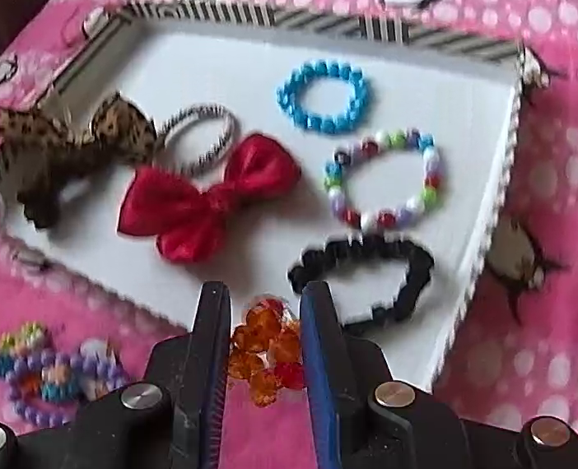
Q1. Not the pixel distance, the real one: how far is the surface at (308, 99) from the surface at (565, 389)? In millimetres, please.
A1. 241

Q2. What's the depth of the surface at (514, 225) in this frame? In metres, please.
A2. 0.259

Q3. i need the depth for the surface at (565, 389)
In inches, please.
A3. 8.3

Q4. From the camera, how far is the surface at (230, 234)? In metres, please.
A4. 0.293

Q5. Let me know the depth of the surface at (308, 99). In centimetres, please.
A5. 33.5

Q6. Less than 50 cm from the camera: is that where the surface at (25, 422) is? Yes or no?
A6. yes

